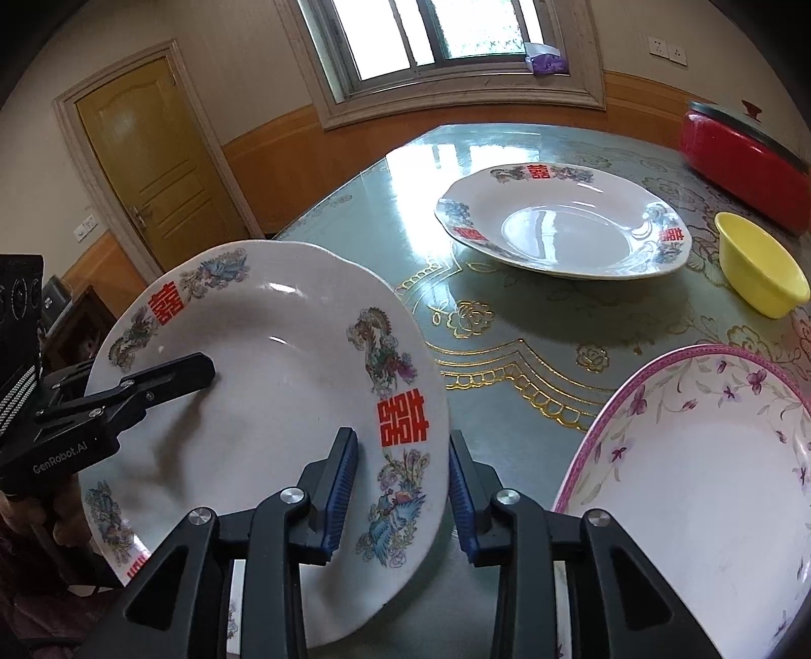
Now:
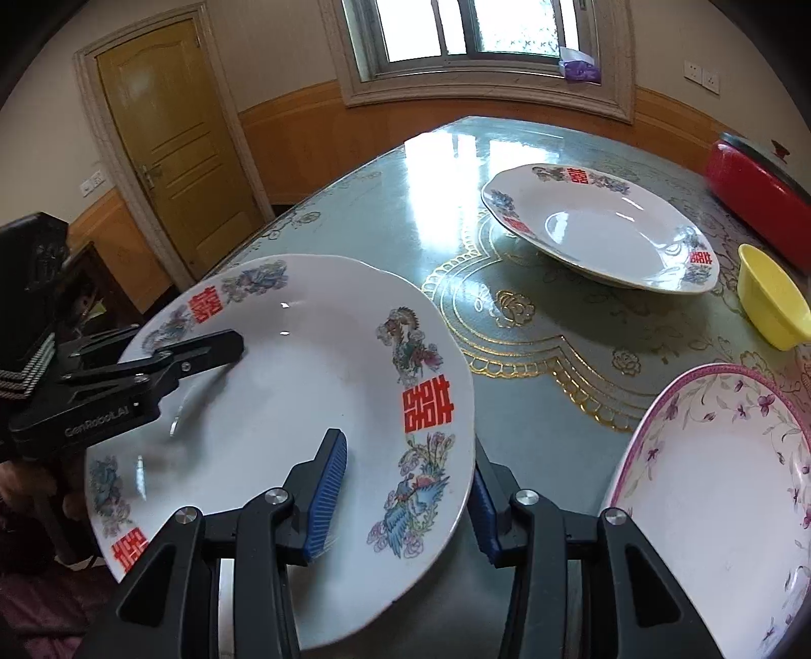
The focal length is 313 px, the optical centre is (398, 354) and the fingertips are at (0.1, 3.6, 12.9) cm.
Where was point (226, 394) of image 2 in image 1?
[201, 423]
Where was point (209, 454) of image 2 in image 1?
[192, 486]
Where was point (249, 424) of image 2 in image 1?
[227, 455]
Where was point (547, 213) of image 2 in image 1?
[506, 215]
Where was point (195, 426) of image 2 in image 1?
[173, 457]
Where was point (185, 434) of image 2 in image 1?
[165, 465]
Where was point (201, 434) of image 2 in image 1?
[180, 466]
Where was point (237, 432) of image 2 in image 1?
[219, 460]
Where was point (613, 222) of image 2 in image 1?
[578, 213]
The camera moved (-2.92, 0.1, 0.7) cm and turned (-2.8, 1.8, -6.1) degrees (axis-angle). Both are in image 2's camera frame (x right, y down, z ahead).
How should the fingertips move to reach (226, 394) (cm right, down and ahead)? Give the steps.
In image 1: (201, 423)
Lens distortion: too large to triangulate
Estimated depth ~ 15.8 cm
Right of the camera ~ -9.8 cm
Down from the camera ~ 2.3 cm
From the fingertips = (right, down, depth) - fingertips = (-9.8, 2.3, 15.8) - (0.1, 3.6, 12.9) = (-9.9, -1.3, 2.9) cm
Would the fingertips close on that exact spot? no
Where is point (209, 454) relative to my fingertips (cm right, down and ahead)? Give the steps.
In image 1: (192, 486)
Lens distortion: too large to triangulate
Estimated depth ~ 13.8 cm
Right of the camera ~ -10.1 cm
Down from the camera ~ 5.3 cm
From the fingertips = (right, down, depth) - fingertips = (-10.1, 5.3, 13.8) - (0.1, 3.6, 12.9) = (-10.2, 1.7, 0.9) cm
Would the fingertips close on that exact spot? no
